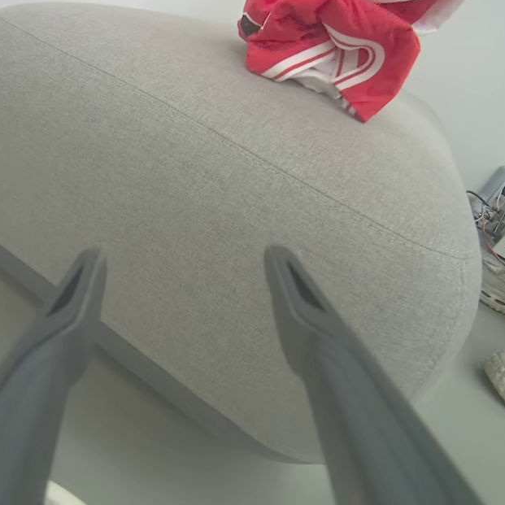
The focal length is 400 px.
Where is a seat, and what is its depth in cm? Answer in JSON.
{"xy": [160, 147], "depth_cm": 31.4}
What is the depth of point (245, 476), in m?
0.451
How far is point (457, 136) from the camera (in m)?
1.410
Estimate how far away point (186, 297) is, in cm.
33.3
